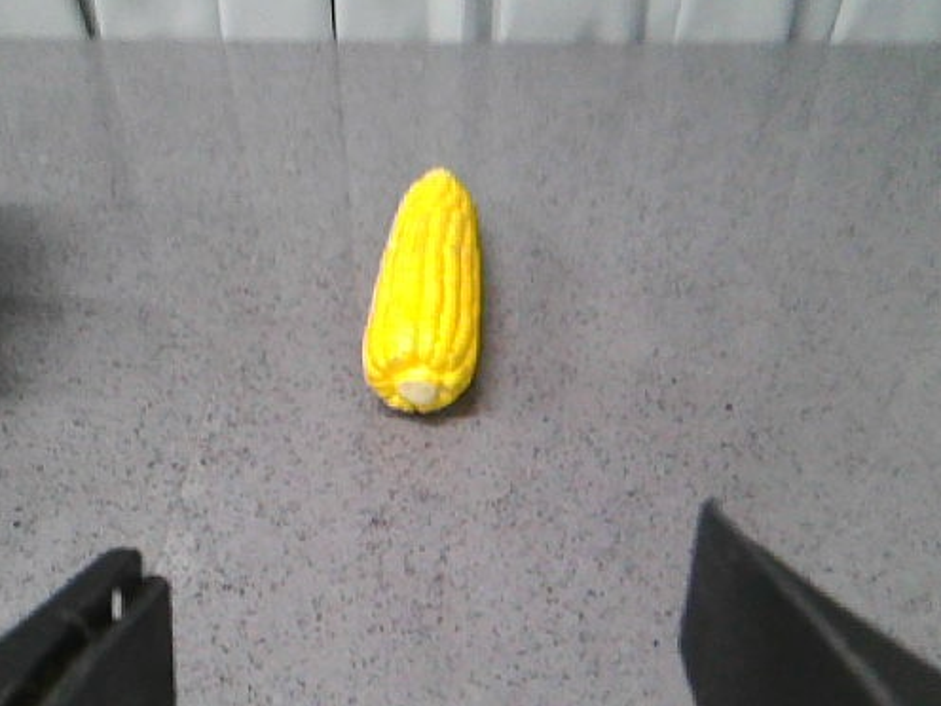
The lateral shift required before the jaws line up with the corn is 6 mm to the right.
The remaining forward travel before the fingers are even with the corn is 305 mm.
